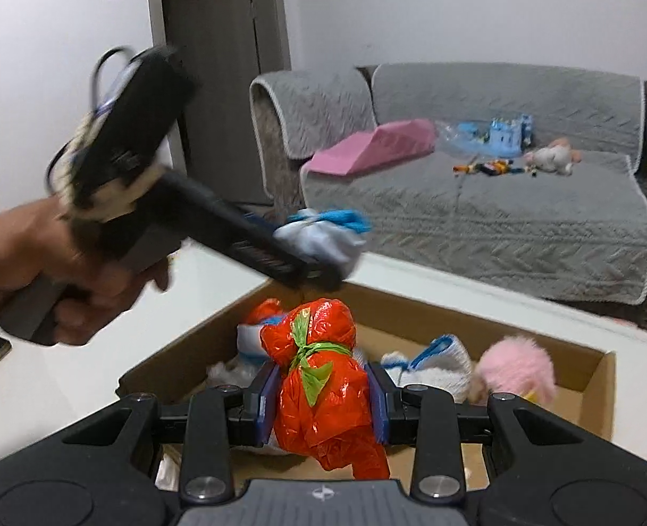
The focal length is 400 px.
Input: how much deeper in the frame is the spot at (x=64, y=5) than the white table at (x=74, y=375)
Output: 25 inches.
Input: Does the camera see the open cardboard box at (x=584, y=370) from a shorter distance than the spot at (x=280, y=134)? (yes/no)
Output: Yes.
Input: Which object lies further away from the lens, the spot at (x=222, y=340) or the spot at (x=569, y=97)?
Output: The spot at (x=569, y=97).
